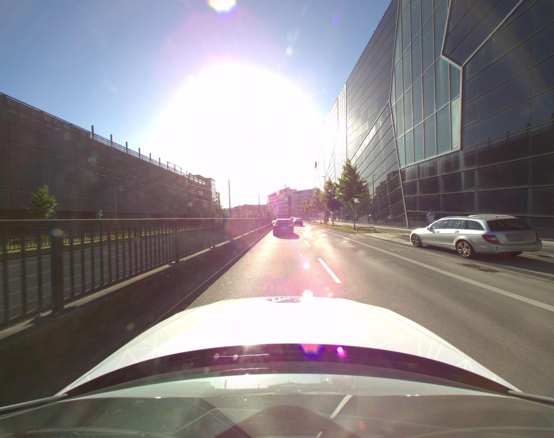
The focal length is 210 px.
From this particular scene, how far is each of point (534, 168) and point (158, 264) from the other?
15.4m

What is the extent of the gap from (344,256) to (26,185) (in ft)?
184

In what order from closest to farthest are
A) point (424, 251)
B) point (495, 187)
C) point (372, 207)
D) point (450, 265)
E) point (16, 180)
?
point (450, 265) < point (424, 251) < point (495, 187) < point (372, 207) < point (16, 180)

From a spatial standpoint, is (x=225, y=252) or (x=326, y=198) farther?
(x=326, y=198)

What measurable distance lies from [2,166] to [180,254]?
172 ft

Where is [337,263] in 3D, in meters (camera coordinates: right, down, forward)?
(1.82, 1.44, 6.71)

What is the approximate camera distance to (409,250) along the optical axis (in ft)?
29.0

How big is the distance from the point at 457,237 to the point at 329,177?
24.9m

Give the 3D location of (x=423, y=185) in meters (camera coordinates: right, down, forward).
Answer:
(11.82, -2.61, 17.24)

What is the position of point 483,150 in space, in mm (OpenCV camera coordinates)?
(11678, -3835, 11972)

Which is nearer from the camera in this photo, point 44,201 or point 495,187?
point 495,187

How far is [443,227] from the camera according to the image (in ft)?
27.9

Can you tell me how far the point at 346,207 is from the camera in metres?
51.5

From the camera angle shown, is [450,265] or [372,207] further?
[372,207]

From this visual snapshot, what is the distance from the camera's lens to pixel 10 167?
3565 centimetres

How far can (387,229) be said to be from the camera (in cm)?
1825

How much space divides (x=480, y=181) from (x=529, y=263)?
8387 mm

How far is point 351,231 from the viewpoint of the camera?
1903 cm

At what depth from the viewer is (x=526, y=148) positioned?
32.1ft

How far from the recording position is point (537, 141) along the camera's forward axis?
368 inches

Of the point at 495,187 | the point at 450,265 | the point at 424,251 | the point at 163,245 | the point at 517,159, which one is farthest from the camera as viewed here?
the point at 495,187

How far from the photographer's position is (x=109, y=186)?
180 ft

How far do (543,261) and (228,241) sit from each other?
10.1 metres
